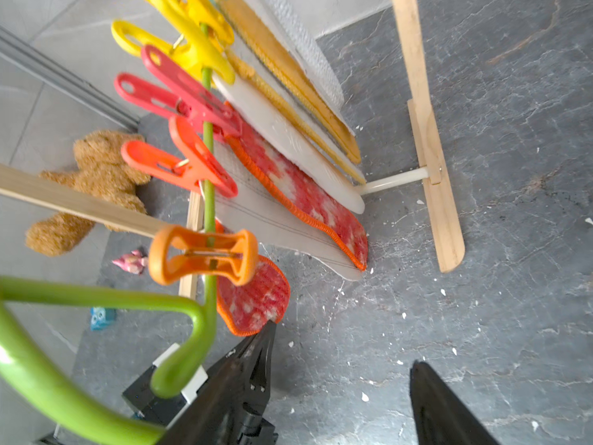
State whether the orange clip at (182,134) appears left or right of the gripper. With respect to the fingers, the orange clip at (182,134) is located on the left.
Along the approach axis only, how far from the fingertips to the orange clip at (182,134)? The gripper's remaining advance to be level with the orange clip at (182,134) is 62 millimeters.
